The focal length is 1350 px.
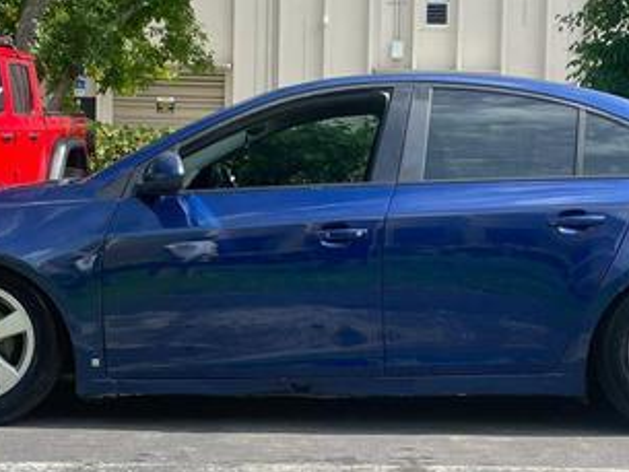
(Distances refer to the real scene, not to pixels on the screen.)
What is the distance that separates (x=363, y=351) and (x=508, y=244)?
748 mm

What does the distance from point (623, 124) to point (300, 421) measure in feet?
6.38

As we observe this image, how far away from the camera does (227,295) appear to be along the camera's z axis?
5.57 meters

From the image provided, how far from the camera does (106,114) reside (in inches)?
1216

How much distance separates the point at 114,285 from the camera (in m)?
5.59

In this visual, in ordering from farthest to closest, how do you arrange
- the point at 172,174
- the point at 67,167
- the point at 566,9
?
the point at 566,9, the point at 67,167, the point at 172,174

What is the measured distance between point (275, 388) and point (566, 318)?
1254 mm

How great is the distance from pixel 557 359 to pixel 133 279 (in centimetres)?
181

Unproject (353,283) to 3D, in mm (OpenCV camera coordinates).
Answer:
(162, 196, 5558)

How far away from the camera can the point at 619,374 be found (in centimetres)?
567

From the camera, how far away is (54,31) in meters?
17.7

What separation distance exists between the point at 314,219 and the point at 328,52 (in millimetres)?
24506

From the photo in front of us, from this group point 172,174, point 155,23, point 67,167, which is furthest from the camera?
point 155,23

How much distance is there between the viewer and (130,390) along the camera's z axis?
18.6 ft

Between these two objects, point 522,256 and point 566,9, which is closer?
point 522,256

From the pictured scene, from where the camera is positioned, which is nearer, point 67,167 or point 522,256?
point 522,256

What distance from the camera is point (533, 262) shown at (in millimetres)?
5559

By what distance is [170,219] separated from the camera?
5.61 metres

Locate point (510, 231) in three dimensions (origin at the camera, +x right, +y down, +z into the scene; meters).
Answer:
(0.81, -0.02, 5.56)

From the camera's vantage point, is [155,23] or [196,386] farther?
[155,23]

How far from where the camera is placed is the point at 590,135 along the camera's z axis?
5.77m

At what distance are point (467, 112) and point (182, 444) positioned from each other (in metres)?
1.86

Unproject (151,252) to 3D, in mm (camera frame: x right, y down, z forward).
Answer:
(-671, 68, 5582)
